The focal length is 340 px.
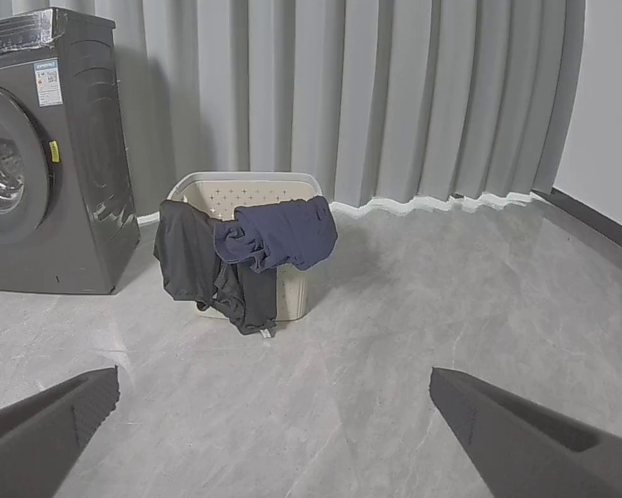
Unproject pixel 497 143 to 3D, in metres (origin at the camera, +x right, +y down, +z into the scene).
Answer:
(0.985, -0.519, 1.605)

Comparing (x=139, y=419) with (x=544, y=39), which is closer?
(x=139, y=419)

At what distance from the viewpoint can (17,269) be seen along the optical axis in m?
0.836

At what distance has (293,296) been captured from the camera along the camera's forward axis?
2.934ft

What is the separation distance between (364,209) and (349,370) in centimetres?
96.3

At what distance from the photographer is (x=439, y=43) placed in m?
1.306

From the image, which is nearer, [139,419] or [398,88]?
[139,419]

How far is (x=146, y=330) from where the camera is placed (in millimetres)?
862

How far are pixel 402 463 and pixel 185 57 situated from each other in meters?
1.440

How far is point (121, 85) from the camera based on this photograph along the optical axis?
3.526ft

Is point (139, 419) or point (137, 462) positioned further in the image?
point (139, 419)

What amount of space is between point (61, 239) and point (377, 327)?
943 mm

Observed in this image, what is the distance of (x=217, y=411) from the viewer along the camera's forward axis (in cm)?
68.7

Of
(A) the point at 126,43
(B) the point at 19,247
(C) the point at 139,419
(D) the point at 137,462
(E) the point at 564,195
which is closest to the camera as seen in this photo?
(D) the point at 137,462

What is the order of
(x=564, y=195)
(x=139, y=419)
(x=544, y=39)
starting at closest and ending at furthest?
1. (x=139, y=419)
2. (x=544, y=39)
3. (x=564, y=195)

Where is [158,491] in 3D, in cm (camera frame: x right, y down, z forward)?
(-26.2, 45.9, 51.6)

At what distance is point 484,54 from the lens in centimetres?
134.0

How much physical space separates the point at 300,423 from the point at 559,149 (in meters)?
1.969

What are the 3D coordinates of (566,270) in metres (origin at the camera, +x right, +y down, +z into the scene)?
(1.042, 0.112, 1.217)

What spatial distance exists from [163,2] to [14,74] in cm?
66.7

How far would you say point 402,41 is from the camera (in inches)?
50.14

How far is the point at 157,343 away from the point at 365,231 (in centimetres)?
94.2

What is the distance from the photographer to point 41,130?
25.61 inches
